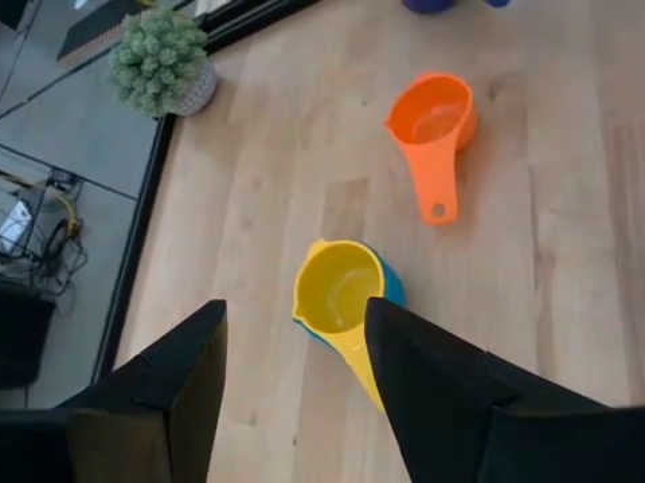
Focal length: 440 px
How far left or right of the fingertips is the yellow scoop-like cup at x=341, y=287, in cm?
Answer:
Close to 5.9 centimeters right.
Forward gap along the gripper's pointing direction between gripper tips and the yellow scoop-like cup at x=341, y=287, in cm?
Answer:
25.1 centimeters ahead.
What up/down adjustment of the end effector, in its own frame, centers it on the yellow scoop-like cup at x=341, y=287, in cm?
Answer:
Move the gripper 11.0 centimeters down.
